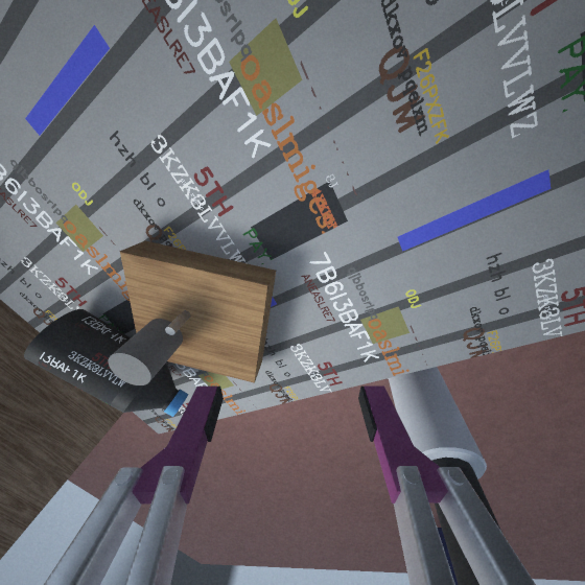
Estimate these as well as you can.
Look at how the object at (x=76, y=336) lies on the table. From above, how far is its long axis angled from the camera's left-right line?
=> 38°
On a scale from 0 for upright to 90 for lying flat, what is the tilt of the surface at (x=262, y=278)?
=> 1°
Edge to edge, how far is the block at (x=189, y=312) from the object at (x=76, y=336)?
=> 0.9 centimetres
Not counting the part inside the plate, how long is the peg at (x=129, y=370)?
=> 5.1 centimetres
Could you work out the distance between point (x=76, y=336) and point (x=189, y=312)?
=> 13.7 centimetres
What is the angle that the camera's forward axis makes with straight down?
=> 30°
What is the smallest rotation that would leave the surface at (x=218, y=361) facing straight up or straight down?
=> 0°
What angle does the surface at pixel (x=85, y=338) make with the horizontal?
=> 75°
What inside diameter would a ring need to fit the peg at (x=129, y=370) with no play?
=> 3.9 centimetres
